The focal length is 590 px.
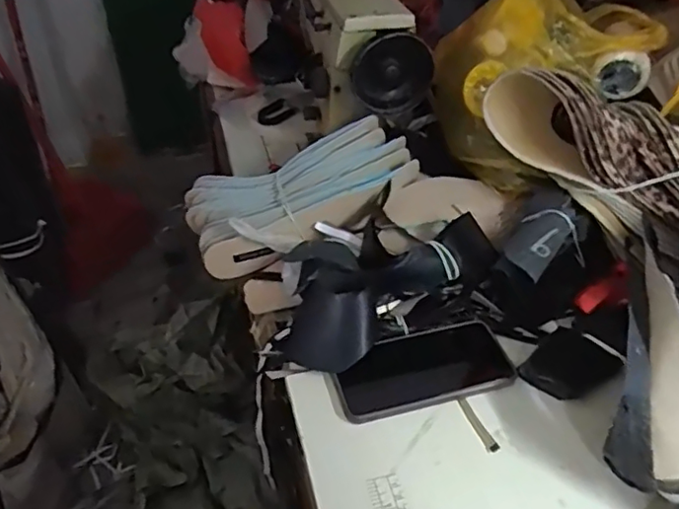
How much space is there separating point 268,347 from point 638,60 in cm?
51.3

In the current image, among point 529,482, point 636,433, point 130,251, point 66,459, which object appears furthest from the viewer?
point 130,251

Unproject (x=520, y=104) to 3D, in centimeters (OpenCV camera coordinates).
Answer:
(18.5, -15.4, 60.1)

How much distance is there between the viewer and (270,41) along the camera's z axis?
3.045 feet

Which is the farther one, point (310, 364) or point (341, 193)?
point (341, 193)

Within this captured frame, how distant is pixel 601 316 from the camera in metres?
0.550

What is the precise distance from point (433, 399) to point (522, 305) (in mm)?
178

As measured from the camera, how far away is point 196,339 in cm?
114.0

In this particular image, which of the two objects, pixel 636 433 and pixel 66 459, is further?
pixel 66 459

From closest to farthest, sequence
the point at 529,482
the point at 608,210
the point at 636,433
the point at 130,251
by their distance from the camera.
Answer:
1. the point at 636,433
2. the point at 529,482
3. the point at 608,210
4. the point at 130,251

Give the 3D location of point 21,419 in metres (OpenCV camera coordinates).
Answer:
(-0.627, 0.326, 1.169)

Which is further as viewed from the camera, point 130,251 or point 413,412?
point 130,251

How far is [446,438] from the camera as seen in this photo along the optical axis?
0.478m

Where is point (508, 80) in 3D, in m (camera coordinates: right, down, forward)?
(0.168, -0.172, 0.582)

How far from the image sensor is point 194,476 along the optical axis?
3.805ft

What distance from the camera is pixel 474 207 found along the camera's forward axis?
2.144 ft

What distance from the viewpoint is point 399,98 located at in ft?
2.381

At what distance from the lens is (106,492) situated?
1.233 m

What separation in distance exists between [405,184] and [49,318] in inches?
40.40

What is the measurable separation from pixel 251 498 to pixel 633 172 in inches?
33.78

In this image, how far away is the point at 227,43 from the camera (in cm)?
100.2

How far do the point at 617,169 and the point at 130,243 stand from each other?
5.119ft

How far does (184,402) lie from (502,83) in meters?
0.921
